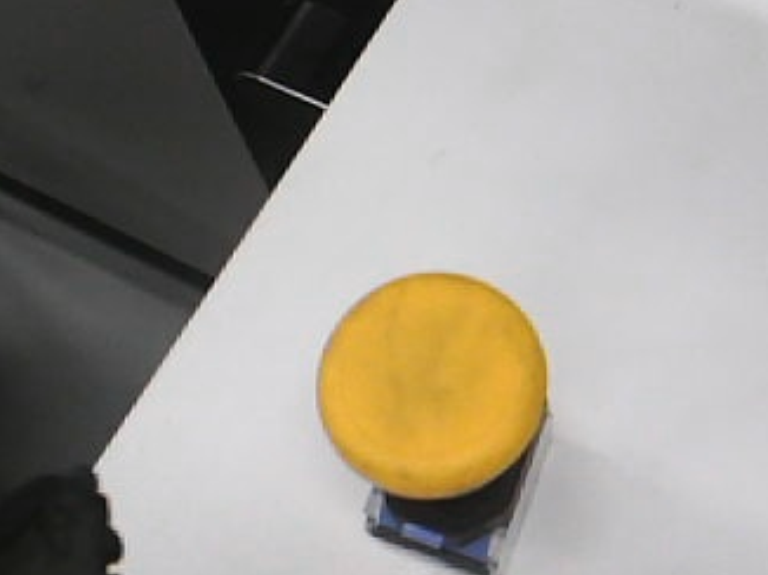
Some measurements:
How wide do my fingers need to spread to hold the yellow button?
about 4 cm
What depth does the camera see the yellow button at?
about 19 cm
